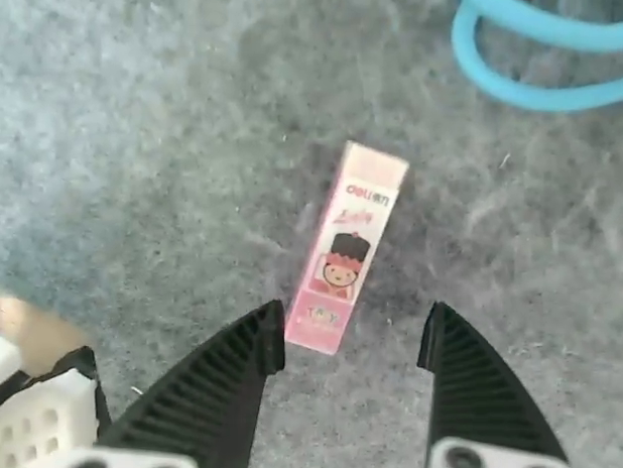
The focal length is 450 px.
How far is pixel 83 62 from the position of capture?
0.425 ft

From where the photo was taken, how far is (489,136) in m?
0.12

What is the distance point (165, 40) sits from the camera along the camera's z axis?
0.13 meters

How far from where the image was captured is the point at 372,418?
6.06 inches

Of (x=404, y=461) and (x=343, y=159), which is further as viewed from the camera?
(x=404, y=461)

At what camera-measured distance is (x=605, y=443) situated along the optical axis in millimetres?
149

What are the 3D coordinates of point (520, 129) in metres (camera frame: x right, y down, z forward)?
(0.057, -0.028, 0.123)

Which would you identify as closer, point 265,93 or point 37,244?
point 265,93

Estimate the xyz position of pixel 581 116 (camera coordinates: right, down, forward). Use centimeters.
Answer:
(7.2, -3.2, 12.1)

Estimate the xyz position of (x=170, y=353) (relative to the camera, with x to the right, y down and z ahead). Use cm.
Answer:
(-4.7, 4.0, 15.4)

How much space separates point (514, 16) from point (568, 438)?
132 millimetres

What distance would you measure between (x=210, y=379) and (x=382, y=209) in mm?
59

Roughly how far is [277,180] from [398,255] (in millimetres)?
43

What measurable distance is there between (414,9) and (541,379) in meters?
0.12

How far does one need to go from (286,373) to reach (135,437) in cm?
7.8

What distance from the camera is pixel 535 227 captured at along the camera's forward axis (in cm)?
13.1

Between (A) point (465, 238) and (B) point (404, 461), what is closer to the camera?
(A) point (465, 238)

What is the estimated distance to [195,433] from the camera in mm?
81

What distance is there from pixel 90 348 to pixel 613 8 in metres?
0.18

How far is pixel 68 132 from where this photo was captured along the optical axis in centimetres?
13.6

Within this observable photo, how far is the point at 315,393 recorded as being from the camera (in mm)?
154
